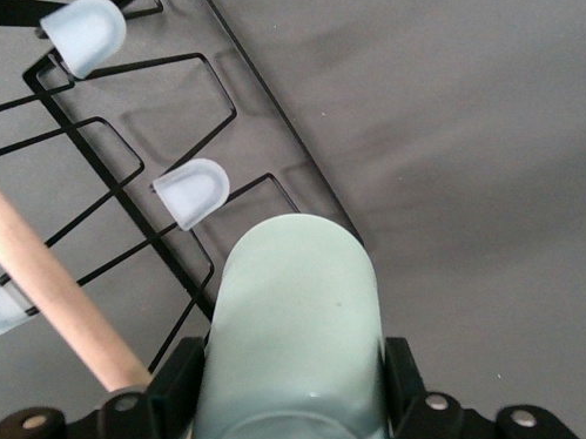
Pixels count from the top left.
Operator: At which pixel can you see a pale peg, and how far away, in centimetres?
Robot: [193, 190], 16.0 centimeters
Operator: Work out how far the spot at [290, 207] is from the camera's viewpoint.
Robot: 32.4 centimeters
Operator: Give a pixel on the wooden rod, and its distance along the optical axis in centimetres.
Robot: [36, 262], 15.5 centimeters
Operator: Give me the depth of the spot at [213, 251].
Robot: 34.2 centimeters
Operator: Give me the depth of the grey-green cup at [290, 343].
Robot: 13.0 centimeters
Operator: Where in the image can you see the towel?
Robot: I can't see the towel here.
